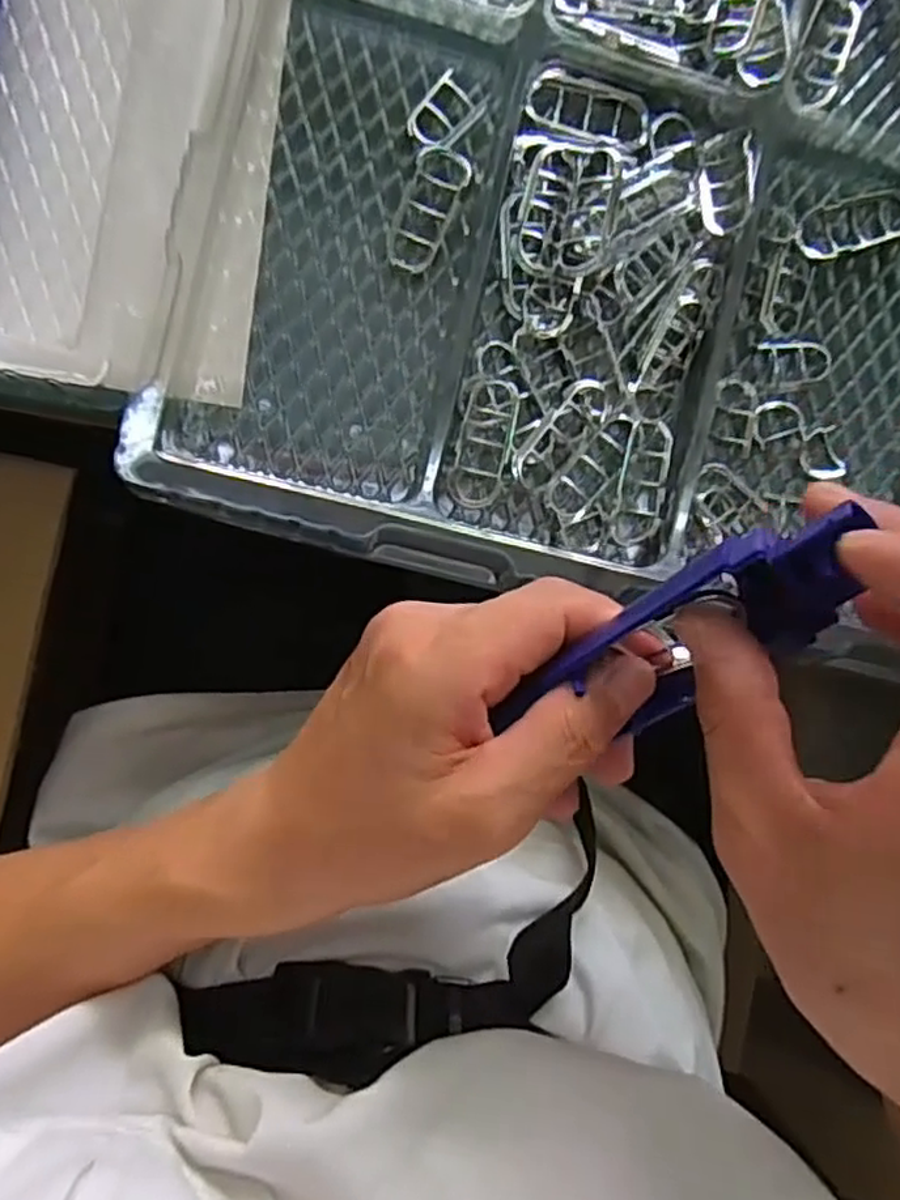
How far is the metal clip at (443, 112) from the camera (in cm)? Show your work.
Edge pixels: (477, 83), (419, 148)
True size: about 3.6 cm
Size in pixels = sqrt((477 - 419)^2 + (148 - 83)^2) = 87 px
Focal length: about 830 px
Distance = focal length * true size / size in pixels = 830 * 3.6 / 87 = 34.3 cm
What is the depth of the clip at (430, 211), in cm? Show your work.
Edge pixels: (452, 150), (405, 273)
True size: about 5.5 cm
Size in pixels = sqrt((452 - 405)^2 + (273 - 150)^2) = 132 px
Distance = focal length * true size / size in pixels = 830 * 5.5 / 132 = 34.6 cm
